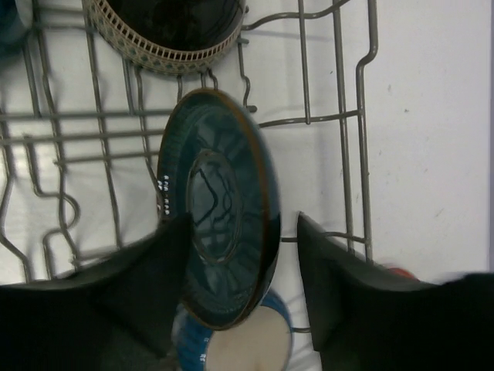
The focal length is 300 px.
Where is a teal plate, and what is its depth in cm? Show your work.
Position in the image: (217, 177)
Opposite edges: (204, 89), (236, 323)
Apparent span = √((236 - 204)² + (323 - 89)²) = 236 px
Physical span ≈ 12.1 cm
Distance from the camera = focal length × physical span / apparent span = 300 × 12.1 / 236 = 15.4 cm
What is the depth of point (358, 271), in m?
0.08
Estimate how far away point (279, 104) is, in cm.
28.4
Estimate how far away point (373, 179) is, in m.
0.34
